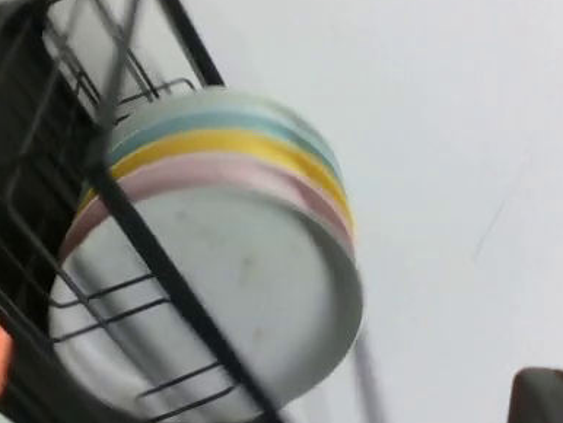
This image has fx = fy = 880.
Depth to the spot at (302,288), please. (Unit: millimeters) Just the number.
541
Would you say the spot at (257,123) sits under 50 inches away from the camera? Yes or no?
yes
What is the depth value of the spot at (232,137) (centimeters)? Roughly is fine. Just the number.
54
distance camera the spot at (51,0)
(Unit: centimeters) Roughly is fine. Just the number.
66
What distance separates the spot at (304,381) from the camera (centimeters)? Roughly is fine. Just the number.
57
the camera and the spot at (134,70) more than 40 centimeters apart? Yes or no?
yes
